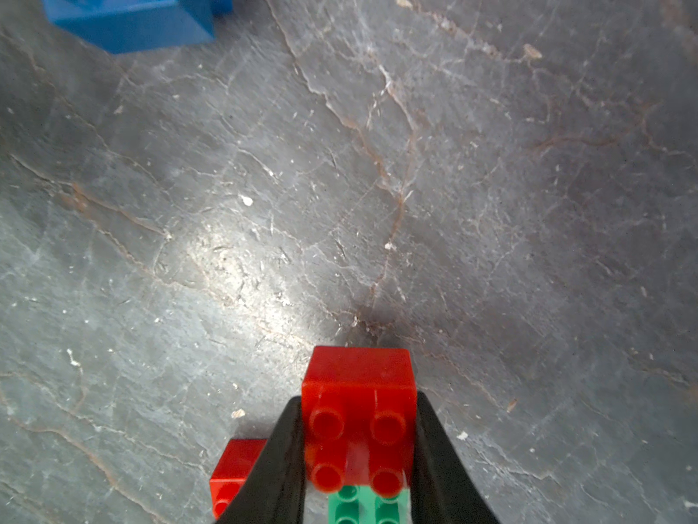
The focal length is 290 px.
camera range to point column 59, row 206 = 4.6 inches.
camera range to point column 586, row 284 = 4.6 inches.
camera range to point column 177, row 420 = 5.4 inches.
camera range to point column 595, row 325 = 4.7 inches.
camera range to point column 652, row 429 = 5.1 inches.
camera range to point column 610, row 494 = 5.4 inches.
